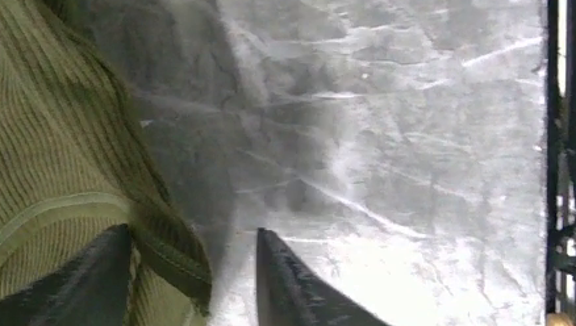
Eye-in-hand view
State how much farther from the camera point (372, 23) is than point (9, 55). Use cm. Roughly is fine. Number only.
2
How far back from the lens is point (241, 291)? Use cm. Roughly is fine. Number only.
18
Tell me the distance from the camera to point (434, 209). Use cm. Roughly is fine. Number only.
16
How far from the camera would you say point (87, 233) is? Use cm. Roughly is fine. Number only.
17
Guess how far point (301, 108) is from the lens. Use cm. Roughly is fine. Number only.
15
From the camera, how far is point (470, 209)? Use cm. Roughly is fine. Number only.
16
